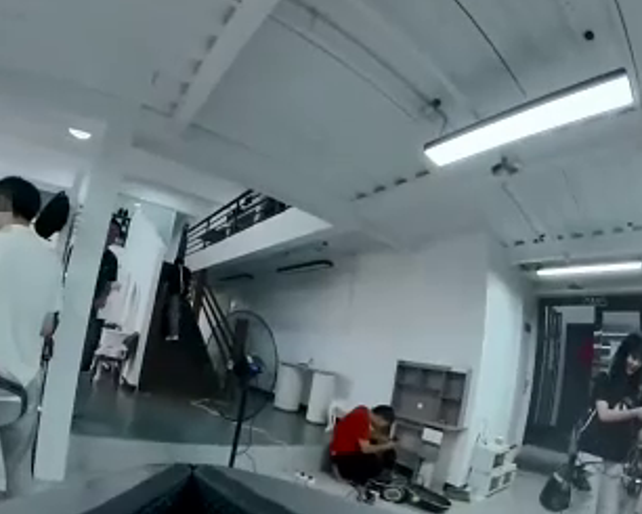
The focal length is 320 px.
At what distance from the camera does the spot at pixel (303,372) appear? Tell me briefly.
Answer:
In camera coordinates, the spot at pixel (303,372) has a depth of 4.872 metres.
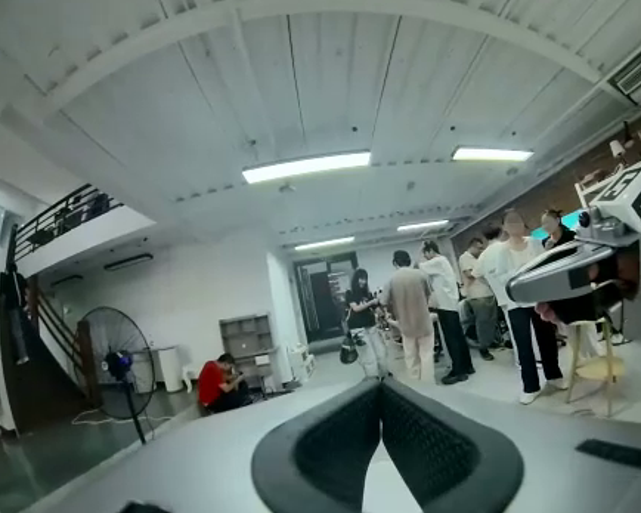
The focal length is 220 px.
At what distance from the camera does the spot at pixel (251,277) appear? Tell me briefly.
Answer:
In camera coordinates, the spot at pixel (251,277) has a depth of 3.947 metres.
